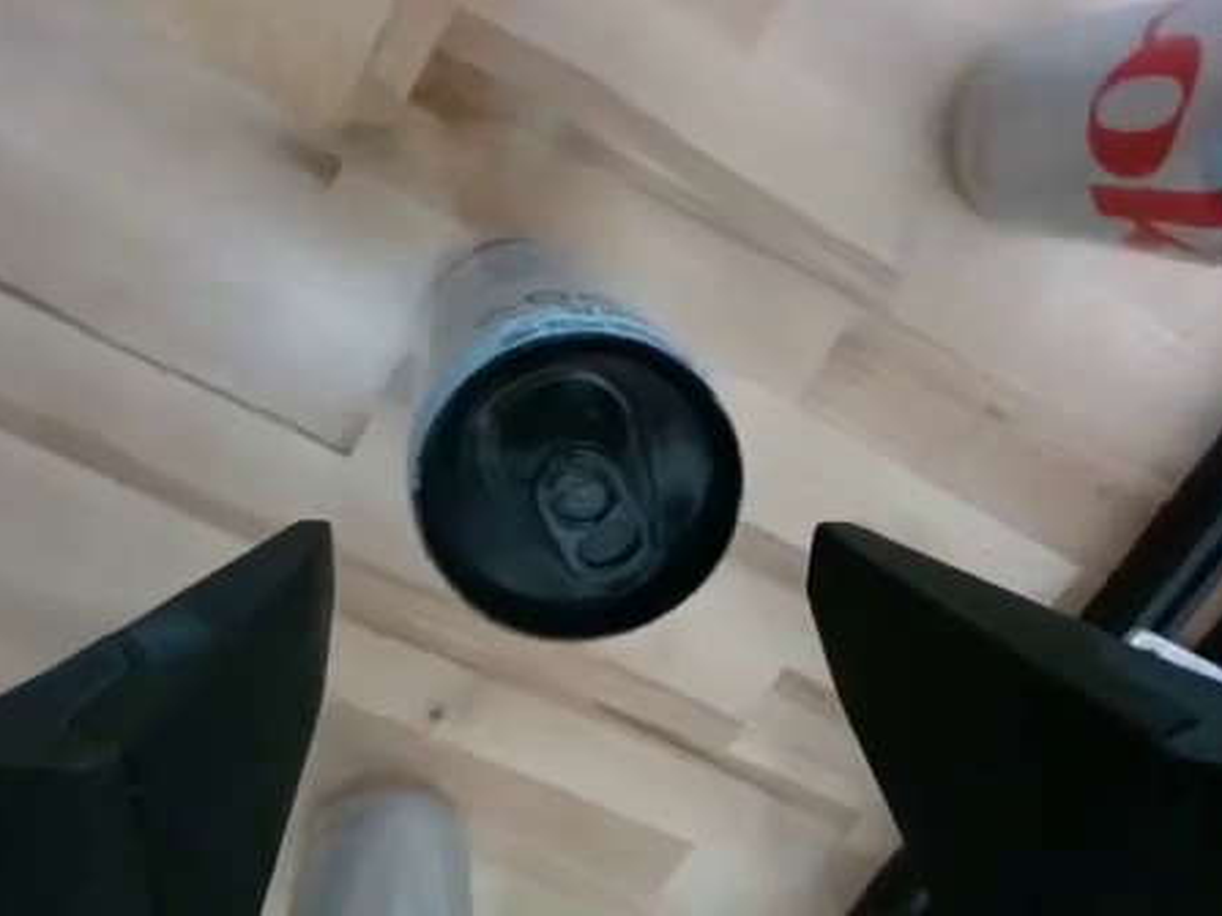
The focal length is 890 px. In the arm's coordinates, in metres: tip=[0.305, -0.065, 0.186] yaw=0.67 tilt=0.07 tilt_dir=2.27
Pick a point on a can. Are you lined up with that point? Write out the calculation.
Can: pixel (575, 468)
Going straight down, the gripper lands at: (576, 461)
Error right in the picture ≈ 0.000 m
Error up in the picture ≈ -0.001 m
Picture right, in the arm's axes = (cos(yaw), sin(yaw)) = (cos(0.67), sin(0.67)) = (0.784, 0.621)
Picture up, in the arm's axes = (-sin(yaw), cos(yaw)) = (-0.621, 0.784)
Move = error right × picture right + error up × picture up = 0.000 × (0.784, 0.621) + (-0.001) × (-0.621, 0.784) = (0.001, -0.001) m
Goal = tip + move = (0.305, -0.065) + (0.001, -0.001) = (0.306, -0.066) m
Length of the move = √(0.001² + (-0.001)²) = 0.001 m
Lined up (within 0.02 m)? 0.001 < 0.02, so yes
